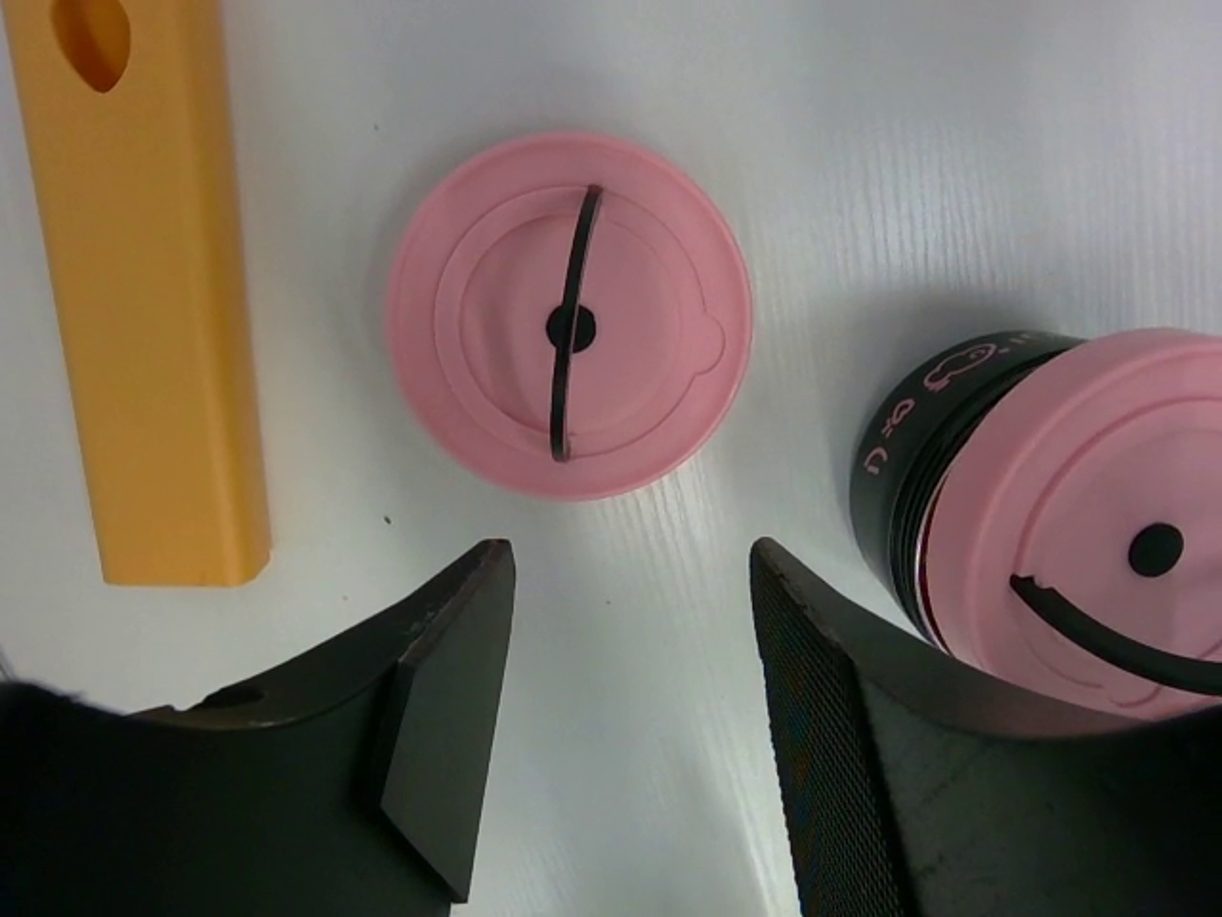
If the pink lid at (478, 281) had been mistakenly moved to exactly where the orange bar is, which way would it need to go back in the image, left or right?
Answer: Right
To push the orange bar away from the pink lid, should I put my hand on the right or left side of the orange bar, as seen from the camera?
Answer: Right
